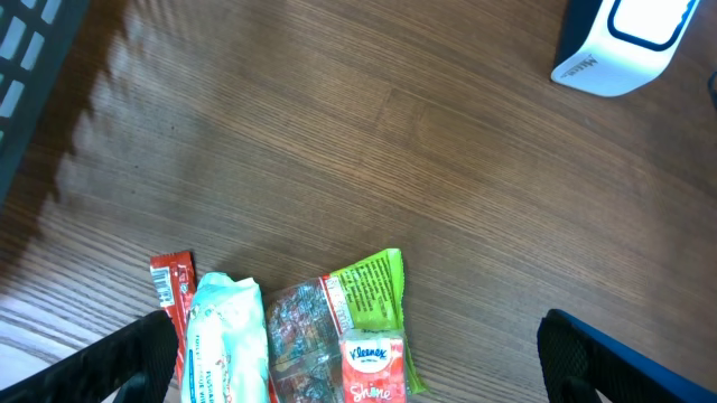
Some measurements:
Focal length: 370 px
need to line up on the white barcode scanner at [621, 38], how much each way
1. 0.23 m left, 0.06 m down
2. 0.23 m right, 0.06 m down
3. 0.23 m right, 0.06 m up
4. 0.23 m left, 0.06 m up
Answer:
3. 0.23 m right, 0.06 m up
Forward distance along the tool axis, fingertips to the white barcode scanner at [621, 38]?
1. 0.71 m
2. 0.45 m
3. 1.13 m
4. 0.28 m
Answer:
4. 0.28 m
